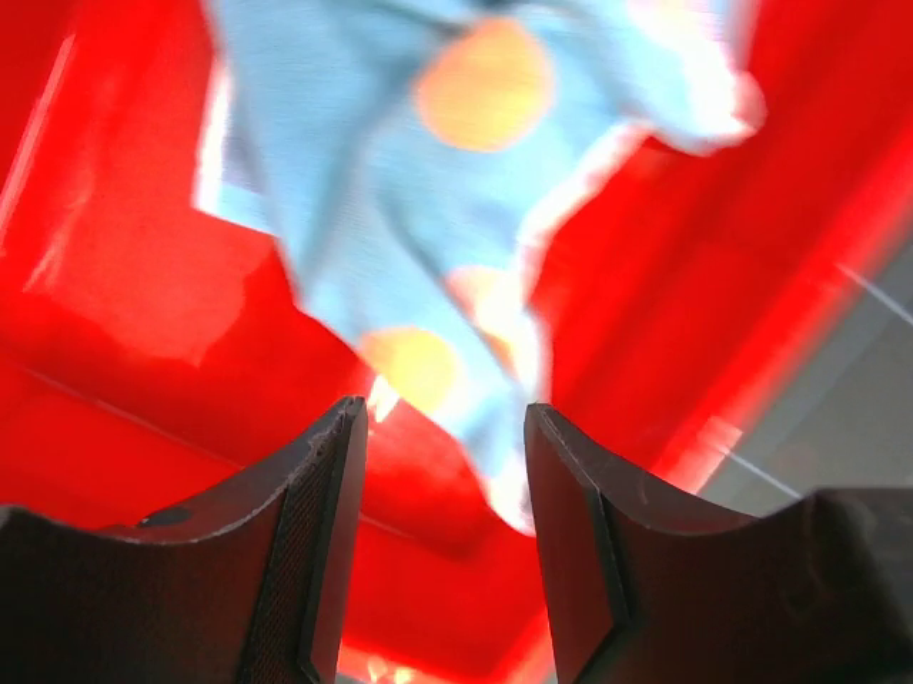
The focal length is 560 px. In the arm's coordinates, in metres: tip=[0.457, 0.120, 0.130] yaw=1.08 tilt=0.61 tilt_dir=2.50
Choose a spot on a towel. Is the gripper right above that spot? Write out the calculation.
Towel: at (414, 143)
Going straight down, the gripper lands at: (425, 335)
Offset right in the picture ~ -0.003 m
Offset up in the picture ~ 0.074 m
Picture right, in the arm's axes = (cos(yaw), sin(yaw)) = (cos(1.08), sin(1.08)) = (0.471, 0.882)
Picture up, in the arm's axes = (-sin(yaw), cos(yaw)) = (-0.882, 0.471)
Move = offset right * picture right + offset up * picture up = -0.003 * (0.471, 0.882) + 0.074 * (-0.882, 0.471) = (-0.067, 0.032) m
New position = tip + move = (0.457, 0.120) + (-0.067, 0.032) = (0.390, 0.152) m
Distance to move = sqrt((-0.067)**2 + 0.032**2) = 0.074 m
Lined up (within 0.02 m)? 0.074 >= 0.02, so no
